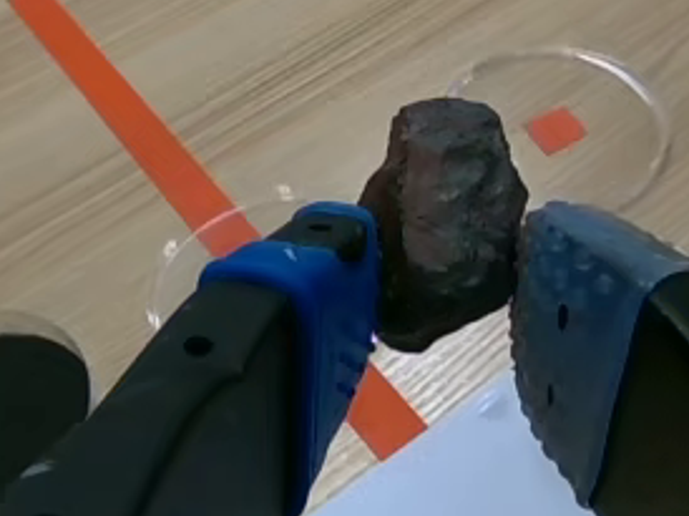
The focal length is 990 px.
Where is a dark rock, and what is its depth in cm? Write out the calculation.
Position in the image: (446, 197)
Edge pixels: (429, 100), (463, 327)
Span in the image = sqrt((463 - 429)^2 + (327 - 100)^2) = 230 px
Actual span ≈ 3.5 cm
Depth = focal length * actual span / span in the image = 990 * 3.5 / 230 = 15.1 cm
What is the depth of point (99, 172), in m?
0.418
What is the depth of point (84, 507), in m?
0.080
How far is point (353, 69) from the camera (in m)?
0.437
